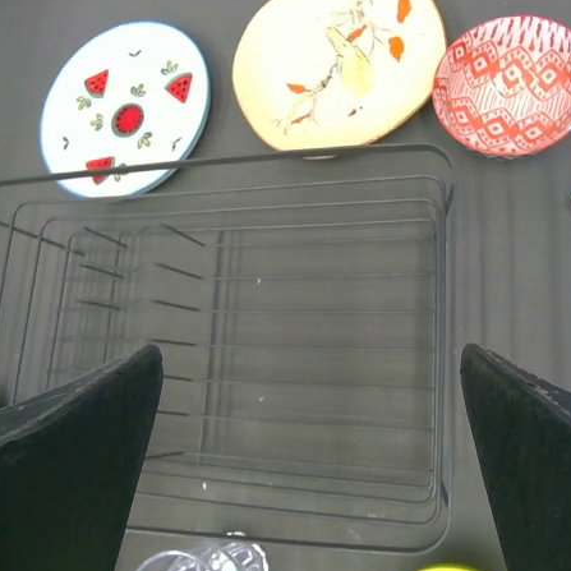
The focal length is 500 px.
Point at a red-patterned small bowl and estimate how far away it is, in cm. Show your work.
Position in the image: (515, 83)
Endpoints: (514, 17), (514, 156)
Apparent size = 156 - 17 = 139 px
Actual size ≈ 10.7 cm
Depth = focal length · actual size / apparent size = 500 · 10.7 / 139 = 38.5 cm
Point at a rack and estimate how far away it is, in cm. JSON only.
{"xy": [288, 279], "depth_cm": 45.3}
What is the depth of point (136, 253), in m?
0.503
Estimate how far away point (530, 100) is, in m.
0.416
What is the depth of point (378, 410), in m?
0.409
